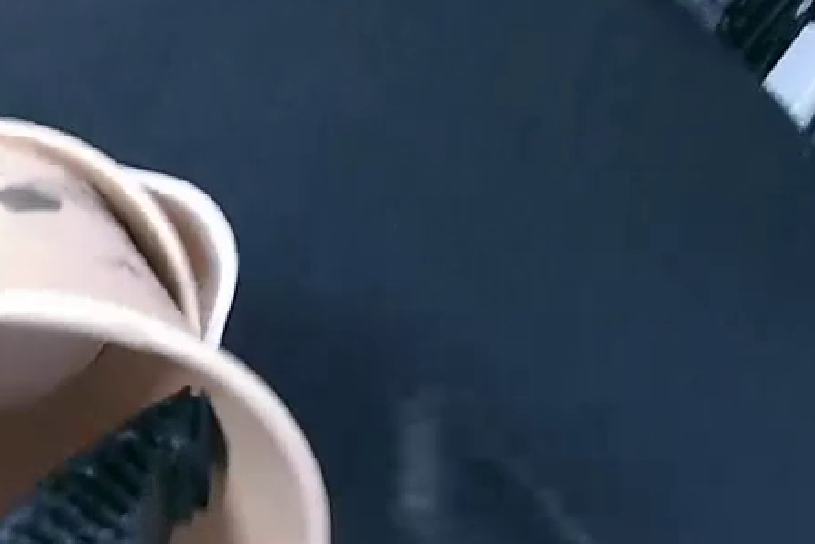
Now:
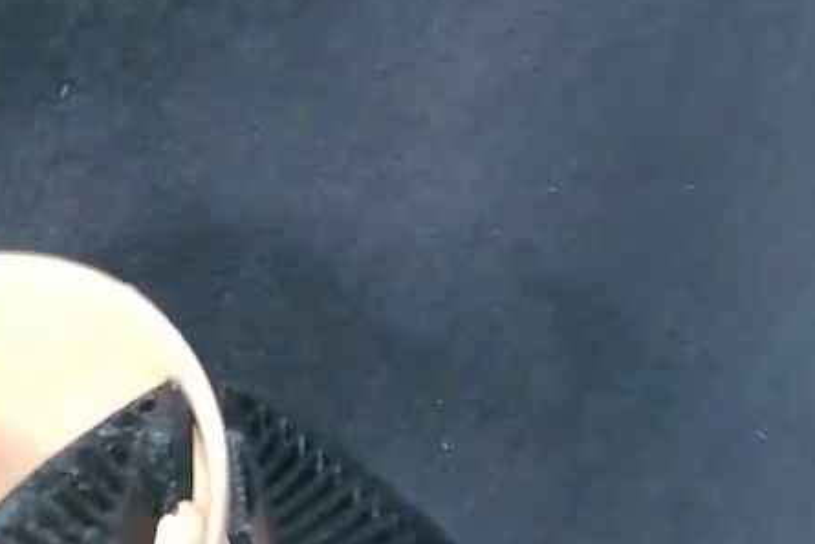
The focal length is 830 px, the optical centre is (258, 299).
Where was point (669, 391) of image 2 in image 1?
out of view
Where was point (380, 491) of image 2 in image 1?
on the gripper
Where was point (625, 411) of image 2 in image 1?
out of view
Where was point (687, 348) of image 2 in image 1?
out of view
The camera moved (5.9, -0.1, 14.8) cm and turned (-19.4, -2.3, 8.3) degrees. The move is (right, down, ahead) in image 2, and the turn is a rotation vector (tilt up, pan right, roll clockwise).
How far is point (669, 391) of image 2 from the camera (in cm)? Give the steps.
Same point in image 1: out of view, so can't triangulate
Depth ≈ 23.1 cm
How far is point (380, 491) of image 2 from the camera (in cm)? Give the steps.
Same point in image 1: it moves with the camera, so can't triangulate
Depth ≈ 10.7 cm
